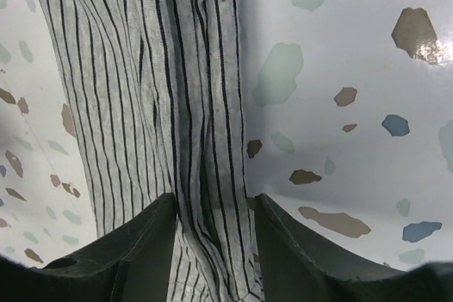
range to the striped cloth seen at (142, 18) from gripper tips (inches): 3
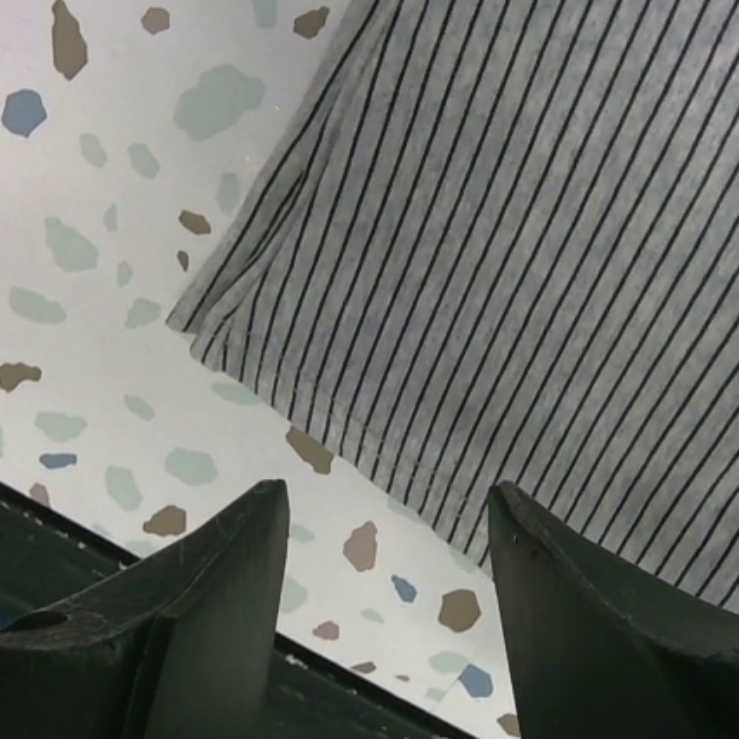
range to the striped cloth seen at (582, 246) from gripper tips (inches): 3
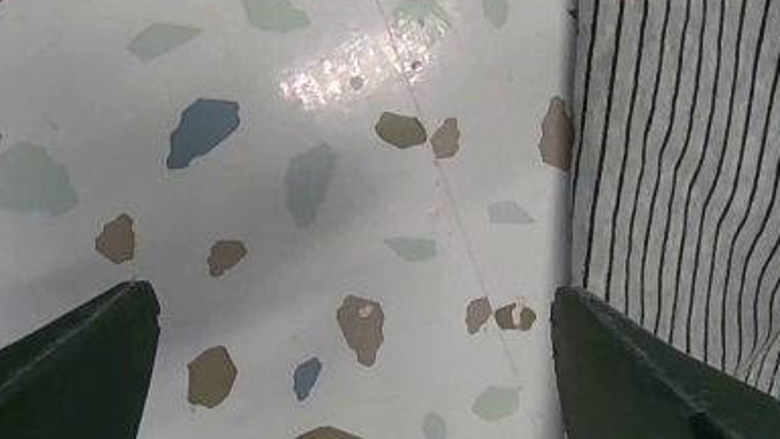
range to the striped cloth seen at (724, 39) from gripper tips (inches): 6
